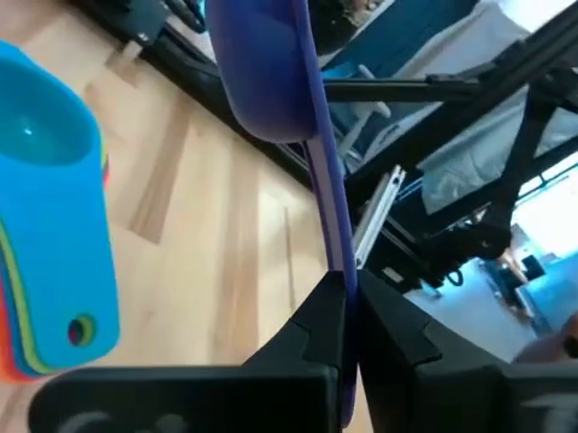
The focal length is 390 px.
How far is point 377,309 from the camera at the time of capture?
78 mm

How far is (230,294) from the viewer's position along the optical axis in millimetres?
288

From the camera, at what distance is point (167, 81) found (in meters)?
0.39

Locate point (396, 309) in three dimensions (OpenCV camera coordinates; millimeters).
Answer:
(22, 19, 78)

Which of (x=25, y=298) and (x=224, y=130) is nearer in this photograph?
(x=25, y=298)

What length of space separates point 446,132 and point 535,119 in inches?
10.01

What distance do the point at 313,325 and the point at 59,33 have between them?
1.110ft

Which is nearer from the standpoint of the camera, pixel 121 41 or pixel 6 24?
pixel 6 24

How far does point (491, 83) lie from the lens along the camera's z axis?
1.486ft

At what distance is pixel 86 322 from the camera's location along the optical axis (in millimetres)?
138

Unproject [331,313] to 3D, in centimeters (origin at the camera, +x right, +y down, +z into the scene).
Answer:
(0.9, 1.9, 7.7)

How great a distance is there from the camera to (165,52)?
386mm

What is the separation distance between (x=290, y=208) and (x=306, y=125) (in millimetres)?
355

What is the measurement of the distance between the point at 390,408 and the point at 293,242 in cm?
33.0

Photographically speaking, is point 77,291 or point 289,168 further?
point 289,168

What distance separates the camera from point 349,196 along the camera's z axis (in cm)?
52.5

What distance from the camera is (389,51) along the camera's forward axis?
10.433 ft

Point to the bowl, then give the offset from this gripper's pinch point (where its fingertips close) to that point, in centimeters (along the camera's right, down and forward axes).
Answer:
[266,60], offset (-2.1, -5.2, -2.8)
